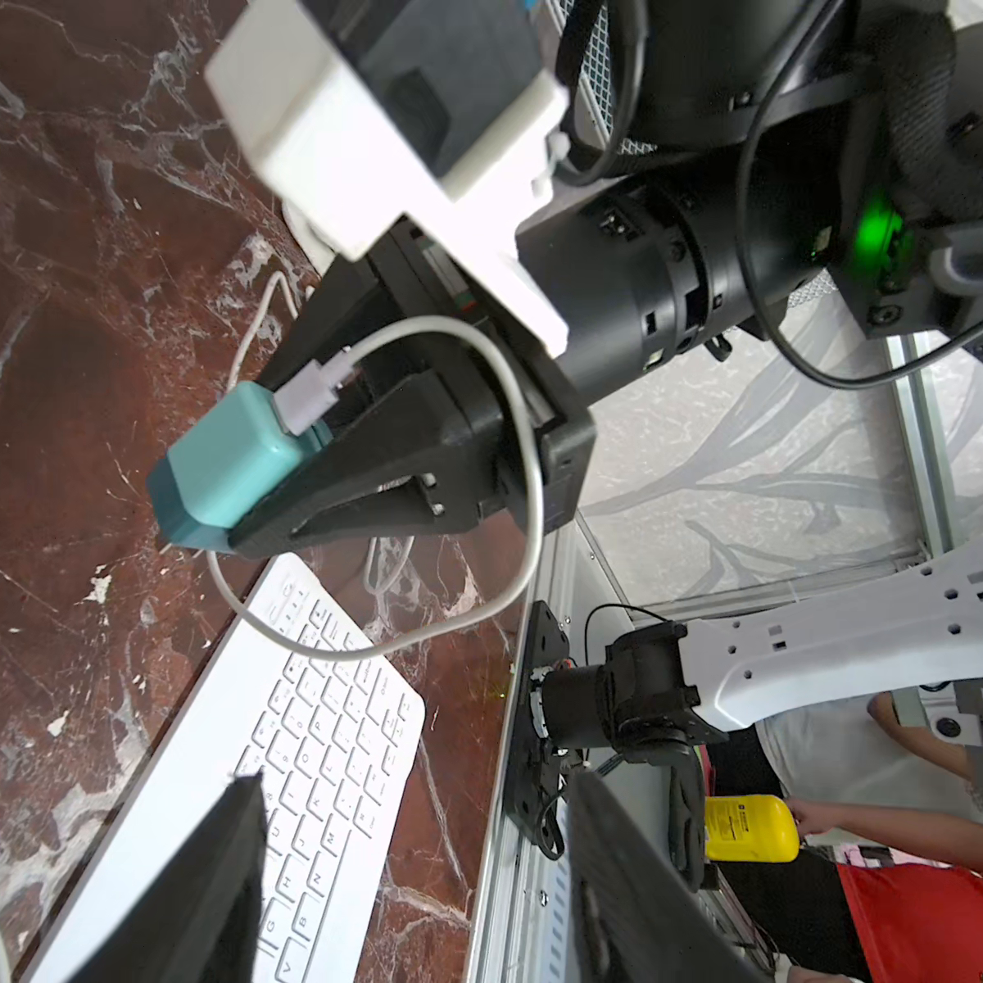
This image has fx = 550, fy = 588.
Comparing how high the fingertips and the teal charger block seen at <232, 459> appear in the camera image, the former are lower.
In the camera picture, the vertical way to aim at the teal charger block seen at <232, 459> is up.
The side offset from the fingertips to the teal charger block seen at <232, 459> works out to 5.0 cm left.
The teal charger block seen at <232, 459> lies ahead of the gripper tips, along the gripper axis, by 7.4 cm.
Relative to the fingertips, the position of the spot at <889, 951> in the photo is lower.
